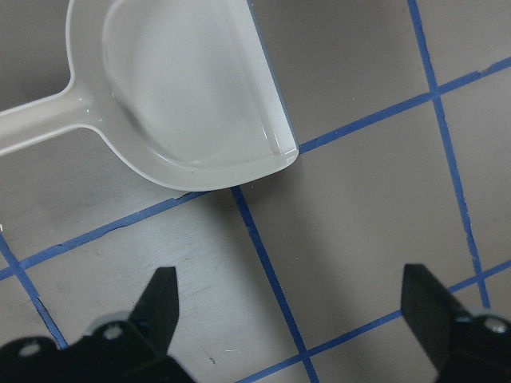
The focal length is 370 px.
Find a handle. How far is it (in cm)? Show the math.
Position in the image: (27, 124)
Edges: (36, 100), (49, 137)
Size in the image = sqrt((49 - 36)**2 + (137 - 100)**2) = 39 px
True size ~ 2.9 cm
Distance from the camera = focal length * true size / size in the image = 370 * 2.9 / 39 = 27.5 cm
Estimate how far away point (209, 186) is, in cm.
34.0
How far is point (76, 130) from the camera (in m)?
0.359
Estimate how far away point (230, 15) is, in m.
0.355
